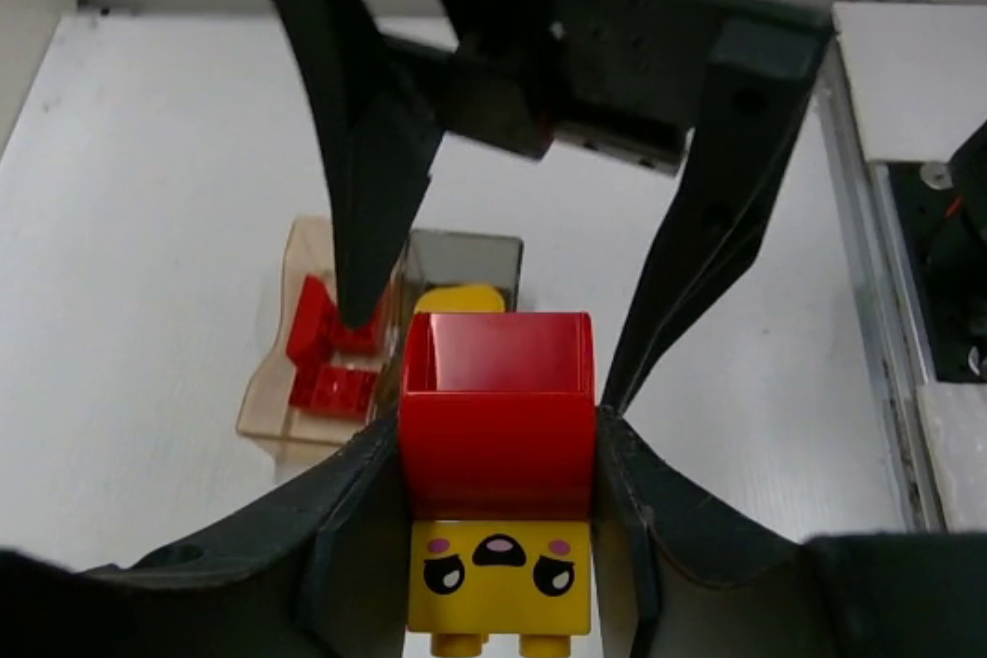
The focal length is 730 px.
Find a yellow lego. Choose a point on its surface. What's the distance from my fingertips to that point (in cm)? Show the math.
Where the fingertips would meet: pixel (501, 418), depth ≈ 14.9 cm
Yellow lego: pixel (513, 579), depth ≈ 12.3 cm
Ahead = object depth - fingertip depth = 12.3 - 14.9 = -2.6 cm
Right of the fingertips ≈ 0.3 cm
Down from the fingertips ≈ 2.4 cm
Total distance = sqrt(ahead^2 + right^2 + down^2) = sqrt((-2.6)^2 + 0.3^2 + 2.4^2) = 3.6 cm
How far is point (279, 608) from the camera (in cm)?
6.6
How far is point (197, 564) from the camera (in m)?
0.071
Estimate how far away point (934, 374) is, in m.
0.533
